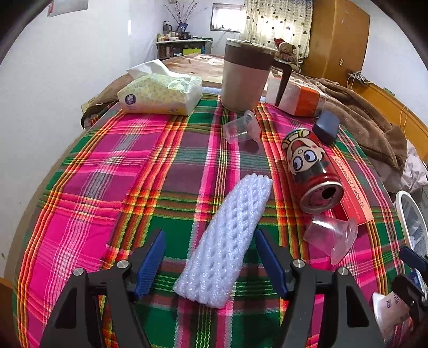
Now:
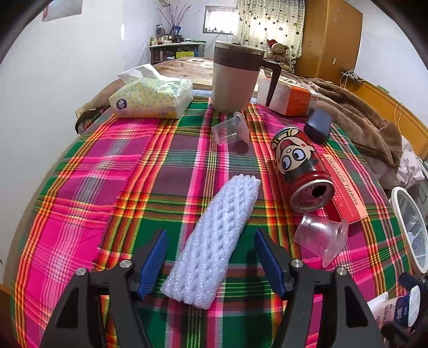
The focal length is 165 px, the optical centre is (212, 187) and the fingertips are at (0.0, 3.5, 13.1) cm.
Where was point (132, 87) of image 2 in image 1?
[141, 82]
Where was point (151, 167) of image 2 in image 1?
[161, 164]
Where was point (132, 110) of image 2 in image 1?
[140, 105]
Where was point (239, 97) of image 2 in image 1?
[249, 96]
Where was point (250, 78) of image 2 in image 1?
[261, 77]
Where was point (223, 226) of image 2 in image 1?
[237, 225]
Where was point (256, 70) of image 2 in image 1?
[267, 69]
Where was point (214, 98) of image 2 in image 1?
[224, 96]
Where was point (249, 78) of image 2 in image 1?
[260, 77]
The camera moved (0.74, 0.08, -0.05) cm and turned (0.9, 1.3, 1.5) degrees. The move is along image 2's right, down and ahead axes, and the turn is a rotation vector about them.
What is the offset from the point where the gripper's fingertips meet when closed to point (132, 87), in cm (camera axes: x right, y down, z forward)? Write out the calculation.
Same point in image 1: (141, 82)
Lens distortion: too large to triangulate
Estimated depth ≈ 21.9 cm
Right of the camera ≈ -13.8 cm
Down from the camera ≈ -17.3 cm
From the fingertips = (right, down, depth) - fingertips = (-13.8, -17.3, 21.9) - (0.0, 3.5, 13.1) = (-13.8, -20.8, 8.8) cm
Between the fingers? no
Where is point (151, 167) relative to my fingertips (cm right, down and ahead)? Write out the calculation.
Same point in image 1: (161, 164)
Lens distortion: small
With the camera's turn undone = (161, 164) rotated by (-0.9, -1.3, -1.5) degrees = (156, 168)
Shift in x = 156 - 151 = 5 px, too small to triangulate
Estimated depth ≈ 17.5 cm
Right of the camera ≈ -6.9 cm
Down from the camera ≈ -2.2 cm
From the fingertips = (right, down, depth) - fingertips = (-6.9, -2.2, 17.5) - (0.0, 3.5, 13.1) = (-6.9, -5.7, 4.4) cm
Between the fingers? no
